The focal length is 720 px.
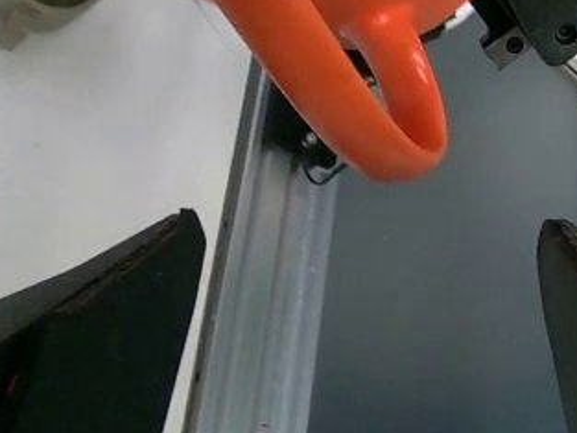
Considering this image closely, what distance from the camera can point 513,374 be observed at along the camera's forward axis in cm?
70.8

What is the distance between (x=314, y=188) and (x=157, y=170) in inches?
5.46

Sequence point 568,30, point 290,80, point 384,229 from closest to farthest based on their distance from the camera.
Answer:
1. point 290,80
2. point 568,30
3. point 384,229

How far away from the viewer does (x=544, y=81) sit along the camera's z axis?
854 mm

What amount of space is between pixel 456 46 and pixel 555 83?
190mm

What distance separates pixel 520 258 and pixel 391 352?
21.6 centimetres

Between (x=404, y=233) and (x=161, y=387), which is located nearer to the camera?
(x=161, y=387)

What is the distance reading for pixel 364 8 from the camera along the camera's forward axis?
138 millimetres

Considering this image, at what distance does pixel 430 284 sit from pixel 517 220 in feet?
0.527

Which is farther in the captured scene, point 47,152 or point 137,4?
point 137,4

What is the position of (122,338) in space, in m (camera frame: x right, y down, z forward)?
(-0.025, 0.018, 0.116)

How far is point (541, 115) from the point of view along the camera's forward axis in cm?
83.2

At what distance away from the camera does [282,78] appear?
11.5 centimetres

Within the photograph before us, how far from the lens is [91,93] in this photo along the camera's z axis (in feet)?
1.680

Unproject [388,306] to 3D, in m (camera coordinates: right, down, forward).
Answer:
(0.087, 0.078, 0.631)

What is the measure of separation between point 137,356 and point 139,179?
1.339 ft

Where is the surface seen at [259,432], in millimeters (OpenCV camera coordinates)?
(-19, 151, 535)

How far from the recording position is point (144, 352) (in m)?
0.126

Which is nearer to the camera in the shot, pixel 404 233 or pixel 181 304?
pixel 181 304

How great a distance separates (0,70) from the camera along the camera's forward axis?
0.480 meters

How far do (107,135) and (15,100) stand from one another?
0.203ft

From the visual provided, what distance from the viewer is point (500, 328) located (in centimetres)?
71.1

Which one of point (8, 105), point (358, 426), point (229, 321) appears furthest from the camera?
point (358, 426)
